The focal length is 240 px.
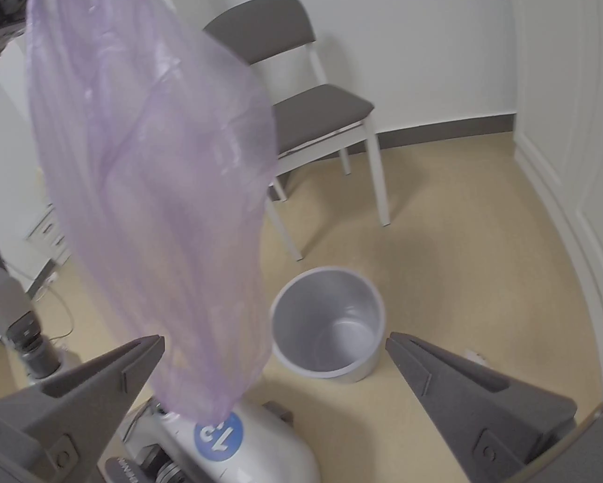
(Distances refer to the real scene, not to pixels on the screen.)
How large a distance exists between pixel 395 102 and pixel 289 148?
0.713 meters

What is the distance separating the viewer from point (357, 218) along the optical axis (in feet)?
2.984

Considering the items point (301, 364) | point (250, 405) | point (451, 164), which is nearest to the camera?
point (250, 405)

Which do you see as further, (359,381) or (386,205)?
(386,205)

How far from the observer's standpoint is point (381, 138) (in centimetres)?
108.7

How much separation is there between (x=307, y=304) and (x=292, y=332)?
76 mm

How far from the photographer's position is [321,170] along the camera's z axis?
3.905 ft

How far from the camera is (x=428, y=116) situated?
3.138 feet

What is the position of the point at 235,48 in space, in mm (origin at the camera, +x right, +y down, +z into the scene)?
(-202, -631, 628)

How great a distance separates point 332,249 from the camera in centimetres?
86.1

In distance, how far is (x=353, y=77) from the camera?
0.888 metres

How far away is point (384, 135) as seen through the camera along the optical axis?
107.0cm

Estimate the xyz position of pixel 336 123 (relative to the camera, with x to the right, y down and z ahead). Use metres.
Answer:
(0.087, -0.276, 0.534)

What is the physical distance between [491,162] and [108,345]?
1.866 m

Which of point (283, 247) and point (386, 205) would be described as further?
point (283, 247)

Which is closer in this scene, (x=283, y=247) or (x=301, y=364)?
(x=301, y=364)

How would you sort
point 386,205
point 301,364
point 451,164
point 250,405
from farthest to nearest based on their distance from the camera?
point 451,164 → point 386,205 → point 301,364 → point 250,405

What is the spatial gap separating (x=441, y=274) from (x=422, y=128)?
2.350 feet

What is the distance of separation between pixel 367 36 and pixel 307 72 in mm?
289

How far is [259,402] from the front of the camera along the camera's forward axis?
1.947 feet

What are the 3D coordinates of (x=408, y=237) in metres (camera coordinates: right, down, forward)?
(0.356, -0.009, 0.781)

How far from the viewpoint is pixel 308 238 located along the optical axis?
0.932m

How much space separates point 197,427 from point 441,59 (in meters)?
1.355
